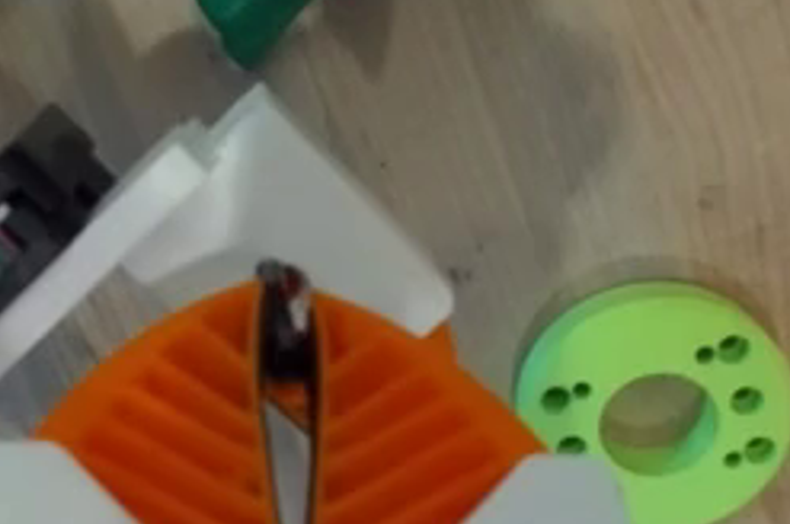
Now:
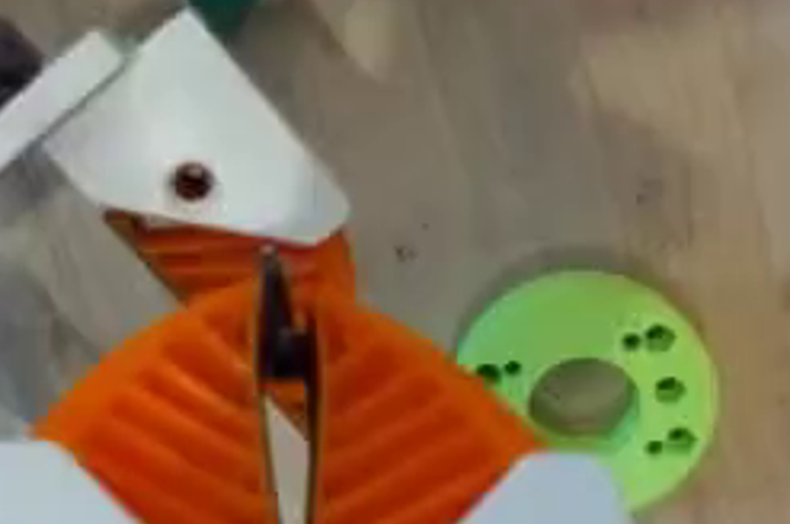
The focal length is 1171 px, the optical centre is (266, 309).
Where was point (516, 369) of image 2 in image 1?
[586, 389]
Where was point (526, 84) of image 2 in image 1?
[579, 93]
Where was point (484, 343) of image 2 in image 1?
[551, 365]
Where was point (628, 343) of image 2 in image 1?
[701, 355]
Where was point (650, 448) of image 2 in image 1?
[728, 459]
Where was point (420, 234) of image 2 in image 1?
[475, 254]
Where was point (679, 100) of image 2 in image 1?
[742, 99]
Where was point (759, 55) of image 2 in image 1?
out of view
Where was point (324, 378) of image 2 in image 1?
on the gripper
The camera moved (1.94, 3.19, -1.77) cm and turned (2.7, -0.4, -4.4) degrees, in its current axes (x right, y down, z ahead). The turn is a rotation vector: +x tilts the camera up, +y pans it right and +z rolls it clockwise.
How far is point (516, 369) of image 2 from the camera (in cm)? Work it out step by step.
Same point in image 1: (586, 389)
Lens distortion: small
Without the rotation = (586, 389) rotated by (-2.7, 0.4, 4.4) degrees = (587, 470)
Disparity in y = 470 - 369 = 101 px
Pixels from centre = 470 - 309 = 161 px
Depth = (focal length * move down - pixels from centre * move ahead) / disparity = (1171 * 3.19 - 161 * (-1.77)) / 101 = (3735.49 - (-284.97)) / 101 = 4020.46 / 101 = 39.8 cm
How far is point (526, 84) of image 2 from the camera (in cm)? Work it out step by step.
Same point in image 1: (579, 93)
Lens distortion: small
Without the rotation = (579, 93) rotated by (-2.7, 0.4, 4.4) degrees = (599, 174)
Disparity in y = 174 - 84 = 90 px
Pixels from centre = 174 - 309 = -135 px
Depth = (focal length * move down - pixels from centre * move ahead) / disparity = (1171 * 3.19 - (-135) * (-1.77)) / 90 = (3735.49 - 238.95) / 90 = 3496.54 / 90 = 38.9 cm
